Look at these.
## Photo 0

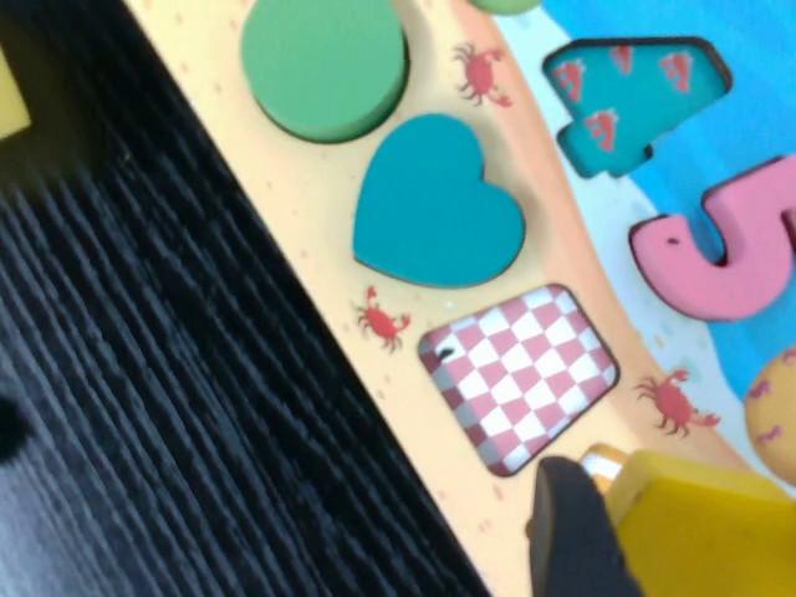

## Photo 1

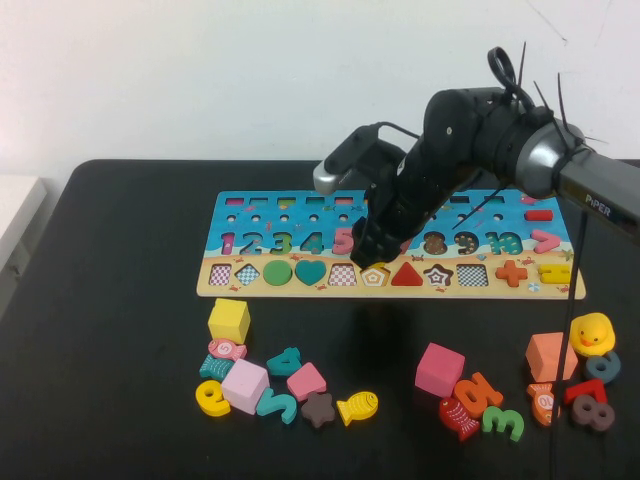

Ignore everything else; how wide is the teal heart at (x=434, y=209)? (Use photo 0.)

3.6 centimetres

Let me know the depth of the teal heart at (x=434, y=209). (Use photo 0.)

16.0 centimetres

